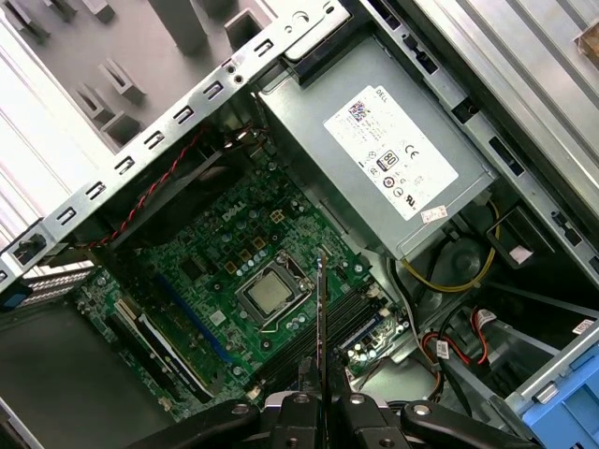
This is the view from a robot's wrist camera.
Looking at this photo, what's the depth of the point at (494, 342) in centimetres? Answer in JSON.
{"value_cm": 34.3}
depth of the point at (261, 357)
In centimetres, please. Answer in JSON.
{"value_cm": 36.7}
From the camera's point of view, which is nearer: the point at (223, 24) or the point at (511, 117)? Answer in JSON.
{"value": "point at (511, 117)"}
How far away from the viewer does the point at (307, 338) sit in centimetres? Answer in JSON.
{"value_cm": 36.2}
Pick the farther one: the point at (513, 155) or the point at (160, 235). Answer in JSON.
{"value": "point at (160, 235)"}
